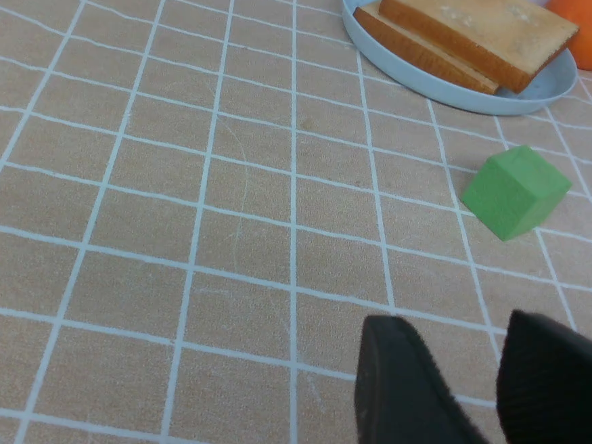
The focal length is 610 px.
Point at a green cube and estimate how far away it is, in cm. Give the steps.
Position in the image: (517, 191)
Edges: (485, 225), (542, 158)
Span in the image = sqrt((542 - 485)^2 + (225 - 158)^2) = 88 px
True span: about 4.7 cm
Distance from the camera = focal length * true span / span in the image = 610 * 4.7 / 88 = 32.6 cm
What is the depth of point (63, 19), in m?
0.389
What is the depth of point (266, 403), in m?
0.239
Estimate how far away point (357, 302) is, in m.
0.285
